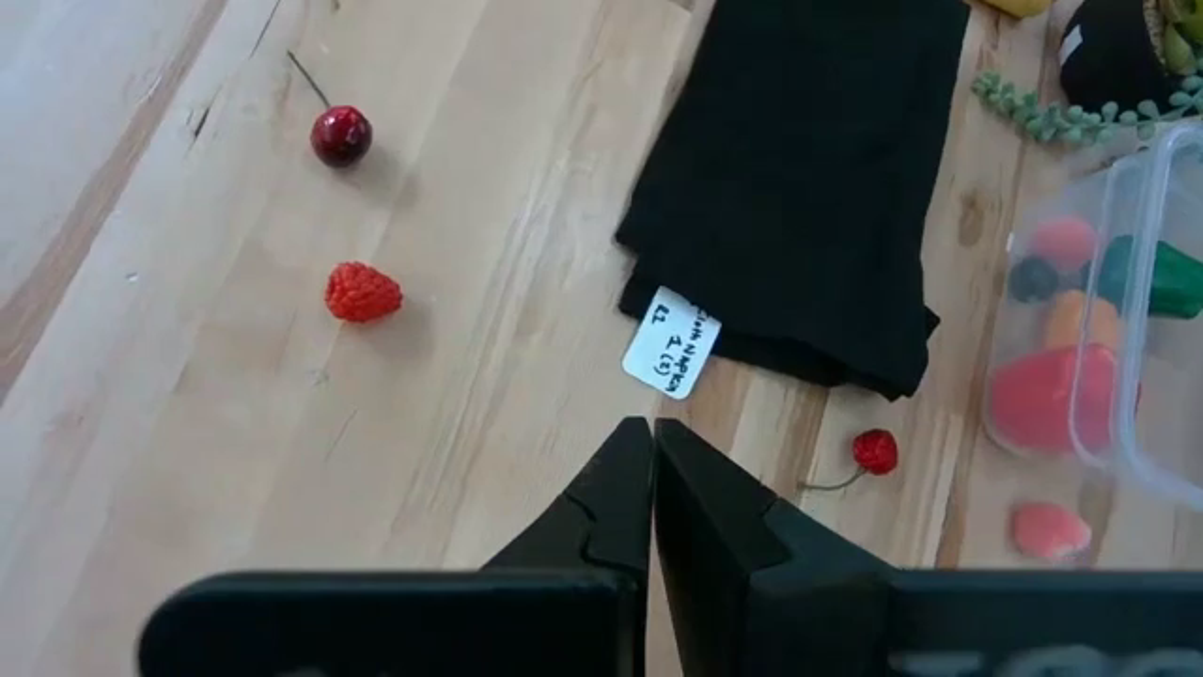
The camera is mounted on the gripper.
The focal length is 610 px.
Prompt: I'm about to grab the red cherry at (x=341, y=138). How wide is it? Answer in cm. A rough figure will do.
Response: I'd estimate 2 cm.

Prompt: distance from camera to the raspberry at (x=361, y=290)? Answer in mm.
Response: About 223 mm.

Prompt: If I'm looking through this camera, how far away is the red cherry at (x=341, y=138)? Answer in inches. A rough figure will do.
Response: Roughly 9 in from the viewpoint.

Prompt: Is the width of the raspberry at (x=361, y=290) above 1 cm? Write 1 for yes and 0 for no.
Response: 1

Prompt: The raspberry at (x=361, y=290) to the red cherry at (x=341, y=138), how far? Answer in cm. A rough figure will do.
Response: I'd say 6 cm.

